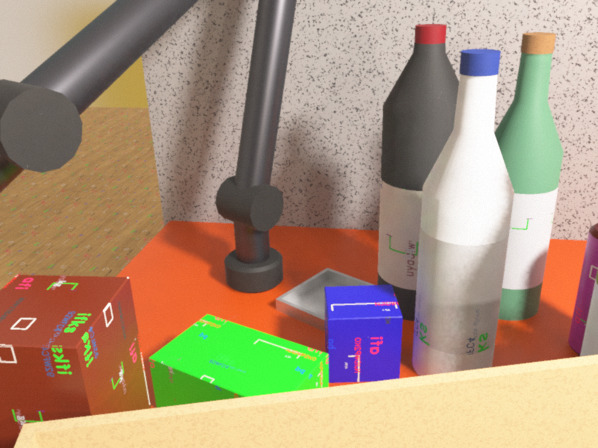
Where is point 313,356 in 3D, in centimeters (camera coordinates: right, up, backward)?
(1.3, -11.4, -49.8)

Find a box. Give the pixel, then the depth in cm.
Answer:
(362, 333), 53.1 cm

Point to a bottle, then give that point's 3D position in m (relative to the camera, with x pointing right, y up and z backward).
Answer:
(463, 232), at (0.136, -0.007, -0.477)

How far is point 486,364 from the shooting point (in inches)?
21.21

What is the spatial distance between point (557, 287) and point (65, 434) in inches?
23.92

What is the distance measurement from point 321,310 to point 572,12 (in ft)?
1.570

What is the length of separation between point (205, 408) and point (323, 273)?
1.486 ft

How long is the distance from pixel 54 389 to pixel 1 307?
5.8 cm

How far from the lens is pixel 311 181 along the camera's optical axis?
86.2 centimetres

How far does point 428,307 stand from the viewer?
52.3cm

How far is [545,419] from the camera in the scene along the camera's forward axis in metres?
0.313

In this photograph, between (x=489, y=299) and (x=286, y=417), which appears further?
(x=489, y=299)

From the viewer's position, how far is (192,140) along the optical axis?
87.1 cm

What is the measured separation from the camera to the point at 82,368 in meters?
0.276

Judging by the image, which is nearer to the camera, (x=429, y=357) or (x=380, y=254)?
(x=429, y=357)

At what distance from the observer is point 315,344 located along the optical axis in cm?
61.2

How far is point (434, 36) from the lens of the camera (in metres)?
0.552

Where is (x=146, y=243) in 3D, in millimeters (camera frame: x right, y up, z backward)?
(-667, -83, -2523)
